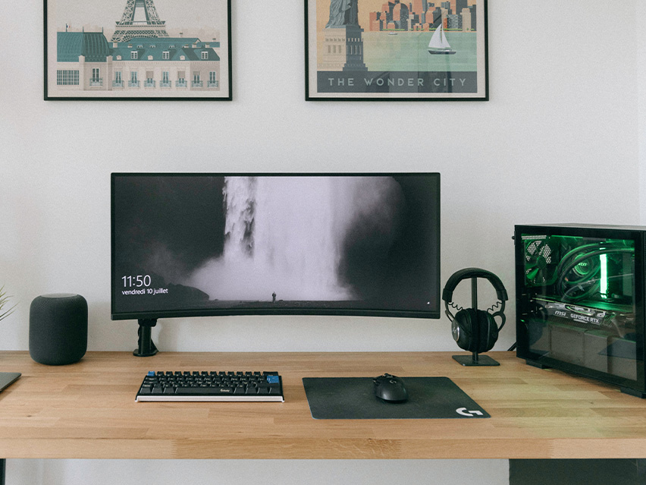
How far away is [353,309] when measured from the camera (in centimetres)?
145

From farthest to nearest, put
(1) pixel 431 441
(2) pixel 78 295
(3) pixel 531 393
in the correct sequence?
(2) pixel 78 295 > (3) pixel 531 393 > (1) pixel 431 441

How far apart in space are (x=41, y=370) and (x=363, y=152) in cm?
115

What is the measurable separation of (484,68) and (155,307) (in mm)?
1264

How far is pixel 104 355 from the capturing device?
1.51 m

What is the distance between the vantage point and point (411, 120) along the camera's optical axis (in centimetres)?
166

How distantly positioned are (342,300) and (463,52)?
2.93ft

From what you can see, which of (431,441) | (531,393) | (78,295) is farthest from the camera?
(78,295)

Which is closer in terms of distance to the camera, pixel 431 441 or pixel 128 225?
pixel 431 441

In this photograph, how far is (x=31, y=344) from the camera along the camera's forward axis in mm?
1378

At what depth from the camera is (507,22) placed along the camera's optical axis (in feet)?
5.53

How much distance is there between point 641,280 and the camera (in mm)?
1202

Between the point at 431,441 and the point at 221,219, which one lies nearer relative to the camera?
the point at 431,441

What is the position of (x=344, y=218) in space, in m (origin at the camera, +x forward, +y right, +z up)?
(1.44, 0.06, 0.07)

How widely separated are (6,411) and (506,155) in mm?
1565

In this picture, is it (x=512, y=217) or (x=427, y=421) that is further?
(x=512, y=217)

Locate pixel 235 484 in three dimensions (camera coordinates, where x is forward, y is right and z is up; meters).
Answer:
(1.59, -0.28, -0.77)

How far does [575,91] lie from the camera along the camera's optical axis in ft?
5.59

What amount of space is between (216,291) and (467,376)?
72 centimetres

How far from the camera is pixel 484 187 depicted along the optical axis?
1.68 metres

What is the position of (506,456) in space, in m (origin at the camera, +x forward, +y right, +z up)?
(0.97, 0.34, -0.40)

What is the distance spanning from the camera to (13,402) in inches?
43.0

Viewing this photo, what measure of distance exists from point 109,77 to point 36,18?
302 mm
